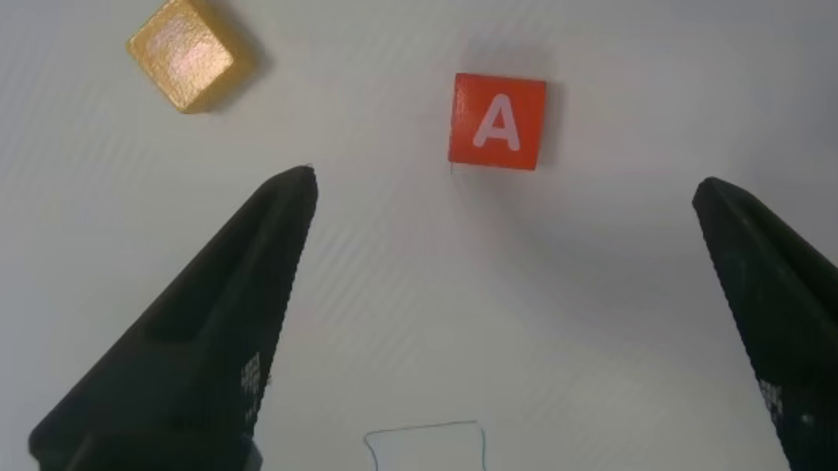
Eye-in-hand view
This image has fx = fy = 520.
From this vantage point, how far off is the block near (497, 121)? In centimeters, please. The block near (497, 121) sits about 17.0 cm away.
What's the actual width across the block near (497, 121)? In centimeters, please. Just about 2.9 cm.
